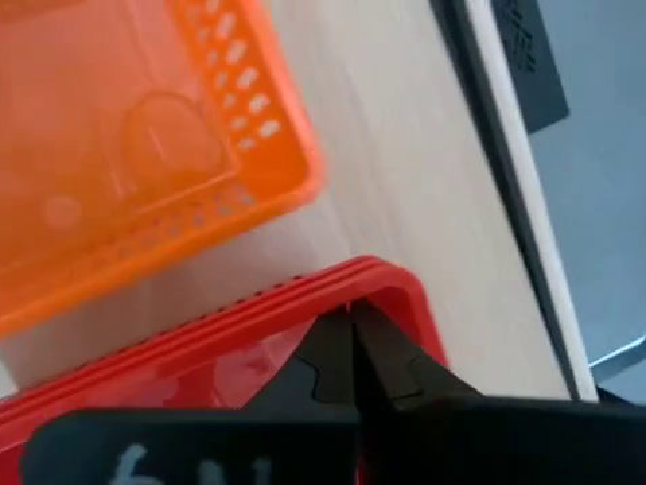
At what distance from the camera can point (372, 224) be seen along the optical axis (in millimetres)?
177

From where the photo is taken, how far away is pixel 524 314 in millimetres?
200

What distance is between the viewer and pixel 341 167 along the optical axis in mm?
172

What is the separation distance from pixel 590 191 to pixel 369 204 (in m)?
1.35

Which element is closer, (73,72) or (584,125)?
(73,72)

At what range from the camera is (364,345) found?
0.08 metres

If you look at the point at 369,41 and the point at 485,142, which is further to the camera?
the point at 485,142

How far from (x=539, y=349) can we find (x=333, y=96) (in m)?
0.14

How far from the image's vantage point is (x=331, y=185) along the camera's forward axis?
17.1 cm

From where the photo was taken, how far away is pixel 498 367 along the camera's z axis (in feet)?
0.65

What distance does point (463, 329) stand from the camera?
19.3cm

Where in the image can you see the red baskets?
(198,364)

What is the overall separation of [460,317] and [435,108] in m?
0.09

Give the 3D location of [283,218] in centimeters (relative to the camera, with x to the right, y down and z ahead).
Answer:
(-1.5, -0.9, 16.7)

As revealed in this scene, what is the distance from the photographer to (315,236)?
171 mm

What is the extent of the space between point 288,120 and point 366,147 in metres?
0.07

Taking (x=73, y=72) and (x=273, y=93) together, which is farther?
(x=73, y=72)

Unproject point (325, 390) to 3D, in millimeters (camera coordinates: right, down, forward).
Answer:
(0, 21, 62)

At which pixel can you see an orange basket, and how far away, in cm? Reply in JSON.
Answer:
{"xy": [63, 148], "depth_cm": 14.9}
